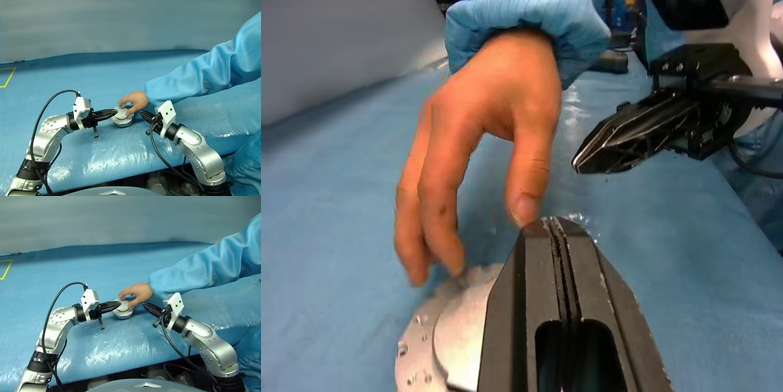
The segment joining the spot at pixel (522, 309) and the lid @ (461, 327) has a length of 12 cm.
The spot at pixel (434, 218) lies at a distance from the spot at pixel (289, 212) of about 24 cm.
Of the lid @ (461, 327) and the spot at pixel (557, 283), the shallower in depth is the spot at pixel (557, 283).
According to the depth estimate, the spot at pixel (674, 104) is 18 cm from the camera.
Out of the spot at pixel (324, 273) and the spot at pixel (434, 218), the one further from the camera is the spot at pixel (324, 273).
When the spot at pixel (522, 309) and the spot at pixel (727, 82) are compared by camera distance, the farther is the spot at pixel (727, 82).
